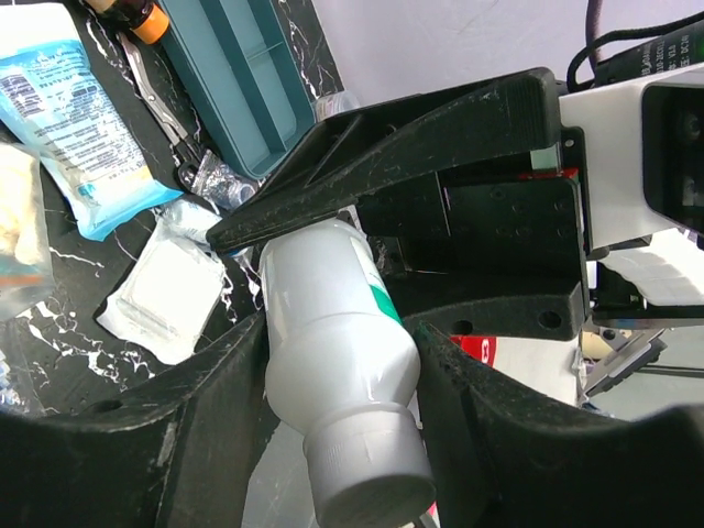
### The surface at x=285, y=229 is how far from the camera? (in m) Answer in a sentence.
The surface at x=285, y=229 is at a depth of 0.151 metres.

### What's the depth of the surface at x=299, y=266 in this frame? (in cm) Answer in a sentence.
Measured from the camera, the surface at x=299, y=266 is 13.9 centimetres away.

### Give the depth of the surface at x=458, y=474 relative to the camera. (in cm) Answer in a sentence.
The depth of the surface at x=458, y=474 is 7.6 centimetres.

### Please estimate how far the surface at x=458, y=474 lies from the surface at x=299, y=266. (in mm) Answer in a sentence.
The vector from the surface at x=458, y=474 to the surface at x=299, y=266 has a length of 81 millimetres.

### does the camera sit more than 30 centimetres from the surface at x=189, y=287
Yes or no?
yes

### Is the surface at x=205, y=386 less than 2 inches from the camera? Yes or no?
no

